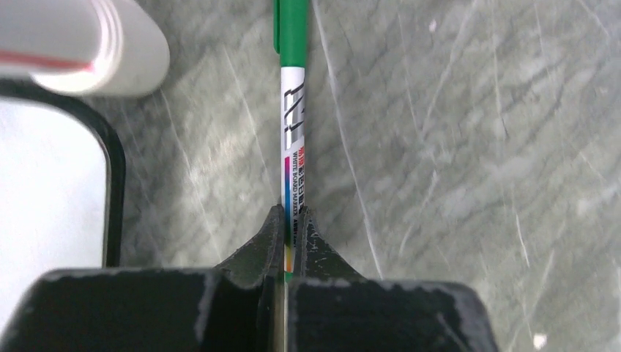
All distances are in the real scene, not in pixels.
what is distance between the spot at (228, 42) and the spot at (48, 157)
About 8.0 centimeters apart.

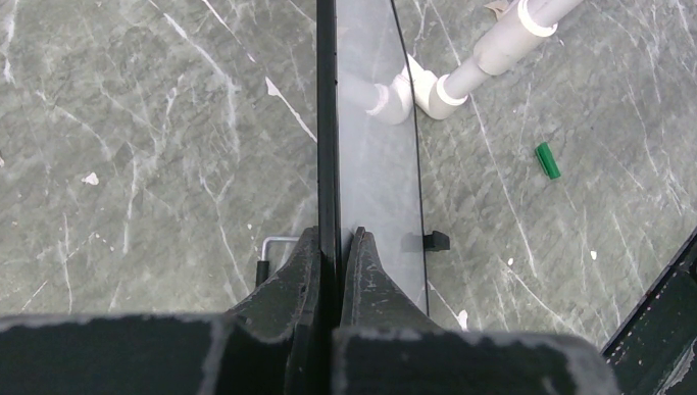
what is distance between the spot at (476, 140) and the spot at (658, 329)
About 29.1 centimeters apart.

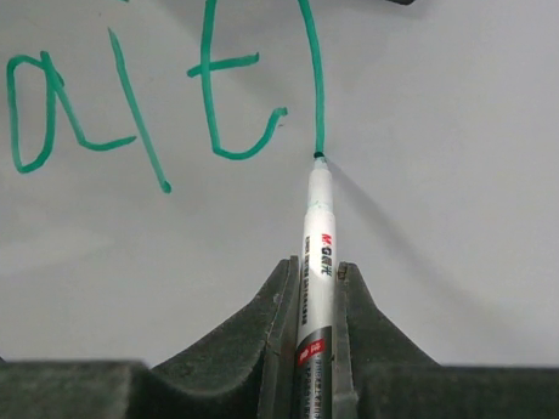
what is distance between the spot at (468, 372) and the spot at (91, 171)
About 18.8 centimeters apart.

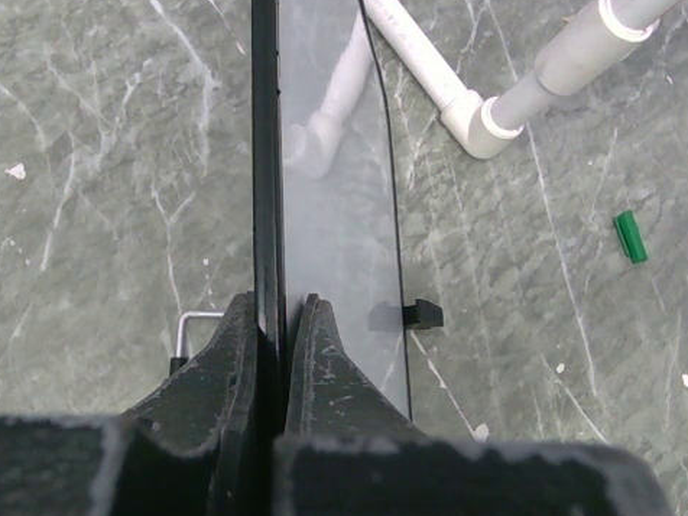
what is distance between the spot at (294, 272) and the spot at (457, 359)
About 32.8 centimeters apart.

